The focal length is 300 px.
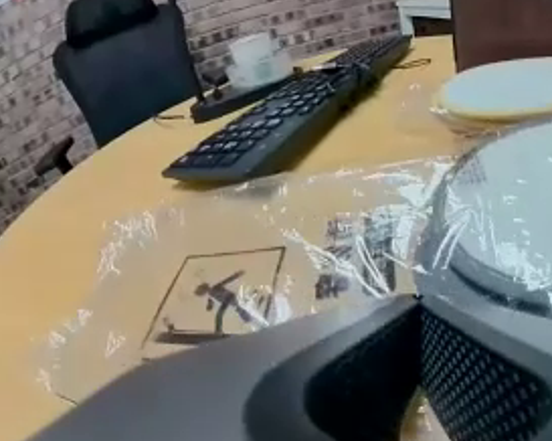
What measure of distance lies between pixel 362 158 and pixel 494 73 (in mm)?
147

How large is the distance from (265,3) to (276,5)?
2.01 inches

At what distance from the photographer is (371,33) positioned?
141.7 centimetres

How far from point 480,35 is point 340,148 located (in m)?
0.202

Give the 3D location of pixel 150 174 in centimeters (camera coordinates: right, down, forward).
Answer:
(-14.8, -4.8, 37.7)

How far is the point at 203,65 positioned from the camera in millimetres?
1474

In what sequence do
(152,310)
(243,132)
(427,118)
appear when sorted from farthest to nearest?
1. (243,132)
2. (427,118)
3. (152,310)

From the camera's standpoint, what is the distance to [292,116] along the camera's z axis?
0.935ft

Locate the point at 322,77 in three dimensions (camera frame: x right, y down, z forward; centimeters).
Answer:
(4.7, -17.0, 34.2)

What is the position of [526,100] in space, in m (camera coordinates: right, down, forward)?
(0.180, -0.086, 0.159)

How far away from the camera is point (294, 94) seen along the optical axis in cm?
34.6

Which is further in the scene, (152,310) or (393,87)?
(393,87)

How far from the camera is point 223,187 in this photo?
0.875ft

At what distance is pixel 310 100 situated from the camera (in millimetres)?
303

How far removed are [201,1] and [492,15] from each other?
4.860 ft

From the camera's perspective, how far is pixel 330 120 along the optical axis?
310 mm

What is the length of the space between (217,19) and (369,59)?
1.301 m

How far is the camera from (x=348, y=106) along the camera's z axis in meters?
0.324

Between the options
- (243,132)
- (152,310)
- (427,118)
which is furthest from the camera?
(243,132)

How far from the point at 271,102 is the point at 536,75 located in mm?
292

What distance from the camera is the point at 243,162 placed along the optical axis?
0.799 feet

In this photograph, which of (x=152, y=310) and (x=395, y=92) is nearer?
(x=152, y=310)
